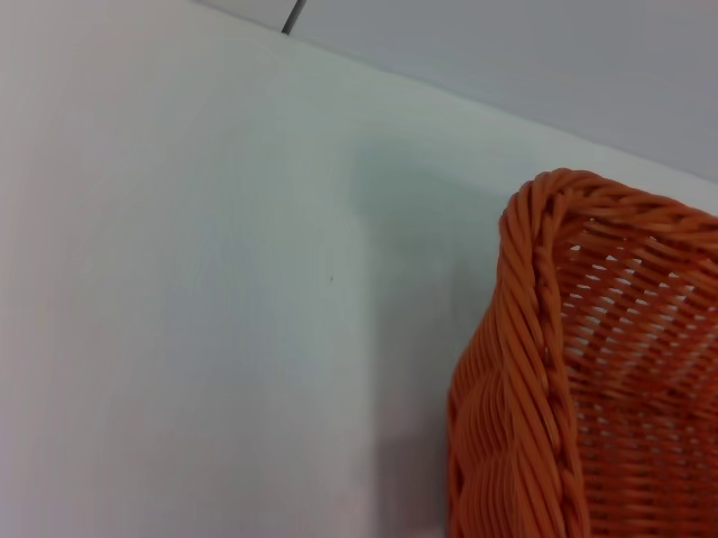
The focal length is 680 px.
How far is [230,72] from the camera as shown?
0.311 metres

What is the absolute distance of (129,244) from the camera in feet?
0.794

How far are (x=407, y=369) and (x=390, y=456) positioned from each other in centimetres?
3.8

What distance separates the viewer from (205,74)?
302mm

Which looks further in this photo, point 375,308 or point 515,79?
point 515,79

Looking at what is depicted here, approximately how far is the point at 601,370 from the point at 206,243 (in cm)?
18.0

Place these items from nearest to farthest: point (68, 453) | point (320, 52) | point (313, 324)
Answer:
point (68, 453), point (313, 324), point (320, 52)

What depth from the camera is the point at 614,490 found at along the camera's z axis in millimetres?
281

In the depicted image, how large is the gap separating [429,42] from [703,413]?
0.734ft

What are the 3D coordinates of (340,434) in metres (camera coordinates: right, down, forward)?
(-0.004, 0.058, 0.244)

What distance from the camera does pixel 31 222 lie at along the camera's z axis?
0.751ft

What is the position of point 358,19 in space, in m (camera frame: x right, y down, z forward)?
(0.003, -0.125, 0.340)

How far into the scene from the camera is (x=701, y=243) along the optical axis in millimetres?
264

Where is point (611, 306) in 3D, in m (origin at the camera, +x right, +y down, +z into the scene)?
(0.108, 0.014, 0.286)

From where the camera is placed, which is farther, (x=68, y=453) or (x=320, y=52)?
(x=320, y=52)

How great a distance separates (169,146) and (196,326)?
0.260 ft

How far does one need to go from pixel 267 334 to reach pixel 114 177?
81 mm

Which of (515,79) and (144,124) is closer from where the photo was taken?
(144,124)

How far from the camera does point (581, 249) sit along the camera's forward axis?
270mm

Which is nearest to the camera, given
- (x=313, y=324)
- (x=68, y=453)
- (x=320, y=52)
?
(x=68, y=453)

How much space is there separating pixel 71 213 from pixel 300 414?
0.346 feet

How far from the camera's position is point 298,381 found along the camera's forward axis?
0.247 m

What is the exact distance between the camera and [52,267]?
0.736 ft
